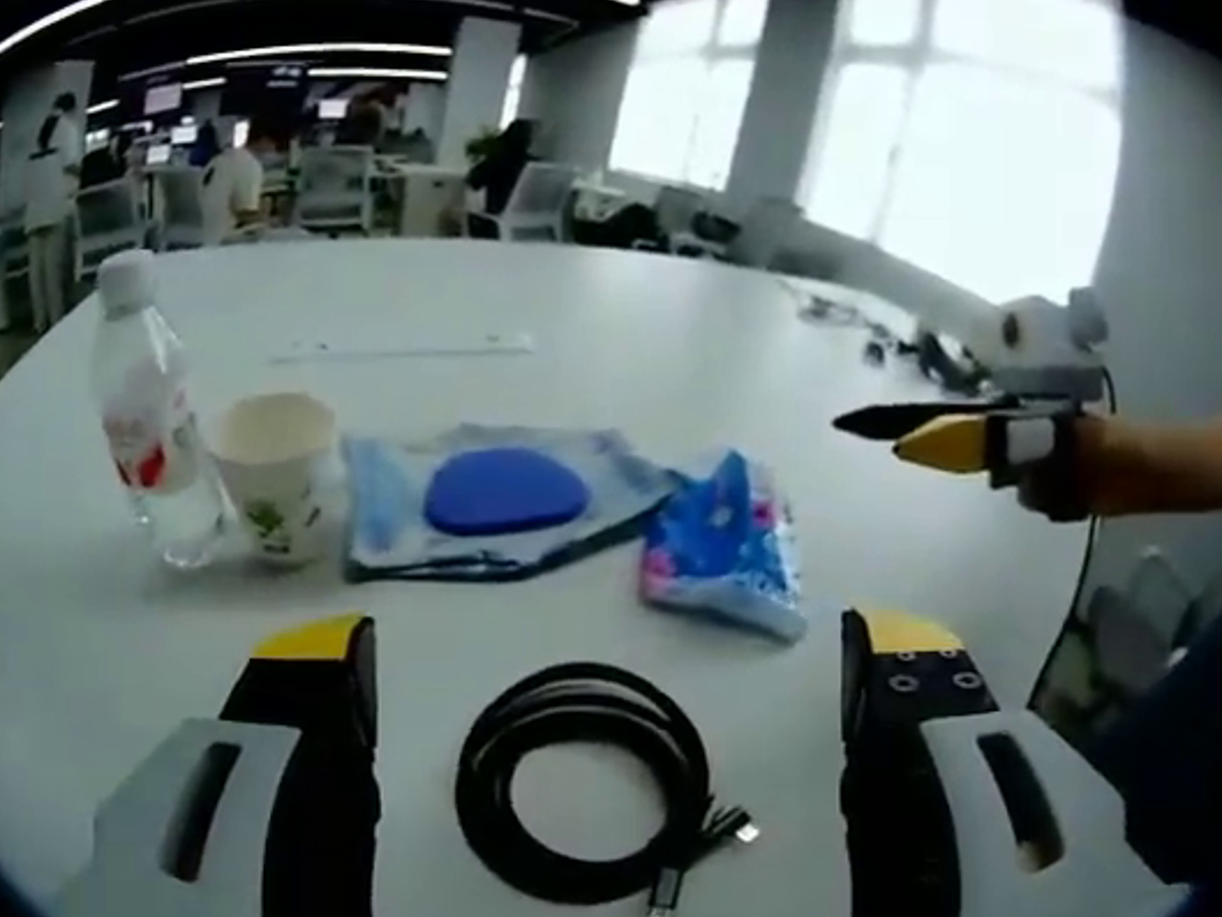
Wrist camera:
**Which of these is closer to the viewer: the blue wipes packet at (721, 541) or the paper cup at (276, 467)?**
the paper cup

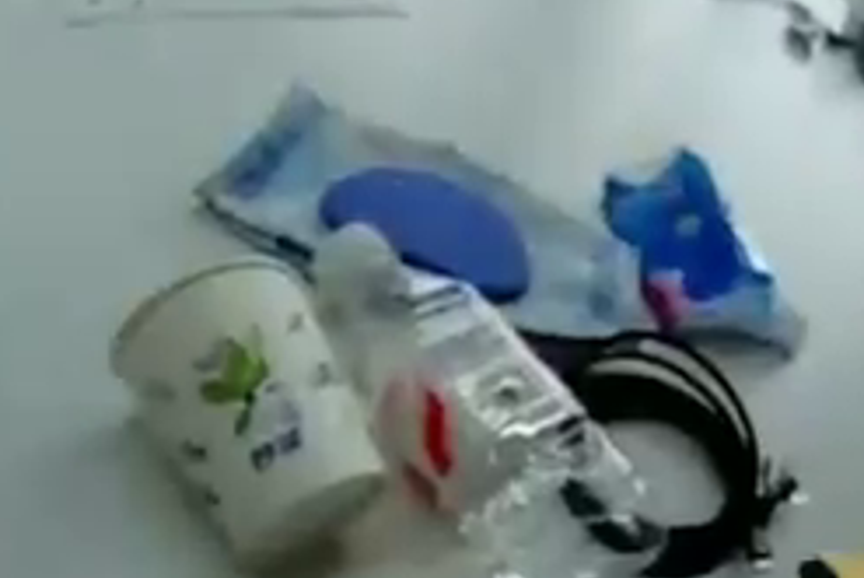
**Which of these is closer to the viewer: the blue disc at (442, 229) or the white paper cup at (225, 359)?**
the white paper cup

